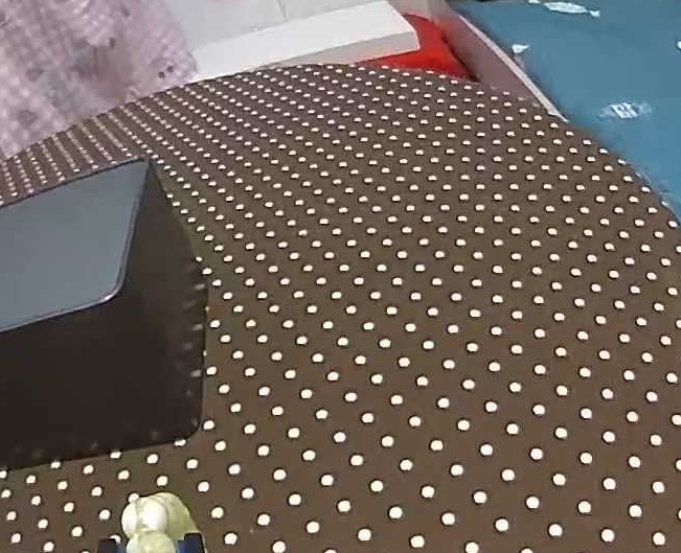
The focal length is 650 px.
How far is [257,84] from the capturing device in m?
0.461

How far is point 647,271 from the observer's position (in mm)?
244

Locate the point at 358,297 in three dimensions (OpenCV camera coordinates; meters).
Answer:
(0.007, 0.008, 0.262)

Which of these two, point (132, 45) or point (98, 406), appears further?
point (132, 45)

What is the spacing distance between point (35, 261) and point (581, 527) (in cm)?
19.6

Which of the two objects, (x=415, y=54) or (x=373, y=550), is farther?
(x=415, y=54)

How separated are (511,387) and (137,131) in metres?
0.337

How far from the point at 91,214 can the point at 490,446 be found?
0.521 feet

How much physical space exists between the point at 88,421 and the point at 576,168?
9.93 inches

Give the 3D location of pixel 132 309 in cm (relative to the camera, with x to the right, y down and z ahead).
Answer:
(-6.2, 1.0, 18.7)

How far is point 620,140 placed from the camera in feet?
2.780

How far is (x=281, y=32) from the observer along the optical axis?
5.111 feet

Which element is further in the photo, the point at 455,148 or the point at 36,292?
the point at 455,148

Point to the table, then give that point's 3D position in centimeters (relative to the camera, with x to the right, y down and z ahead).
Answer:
(472, 362), at (4.7, 2.8, 22.5)

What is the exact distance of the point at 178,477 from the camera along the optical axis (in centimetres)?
20.8

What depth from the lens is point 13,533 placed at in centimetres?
19.9

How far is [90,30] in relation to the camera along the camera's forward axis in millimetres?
1109

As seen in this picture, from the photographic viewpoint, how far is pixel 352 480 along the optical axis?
197 mm
